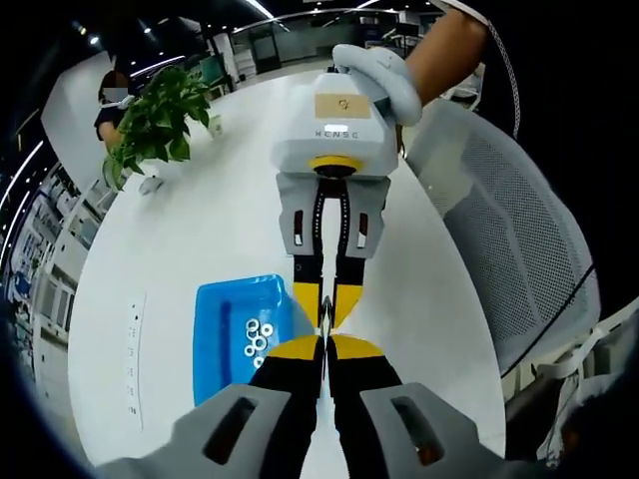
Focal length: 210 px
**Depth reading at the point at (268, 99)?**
Approximately 850 mm.

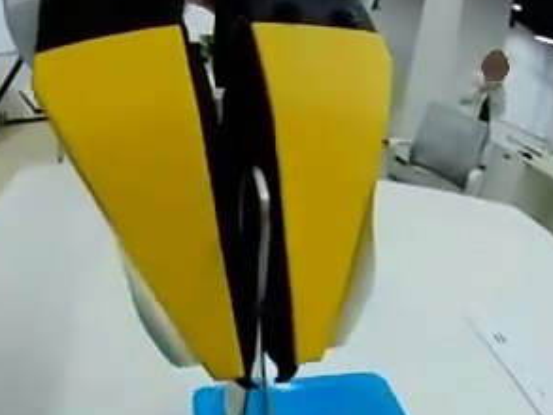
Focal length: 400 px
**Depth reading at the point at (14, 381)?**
Approximately 220 mm.

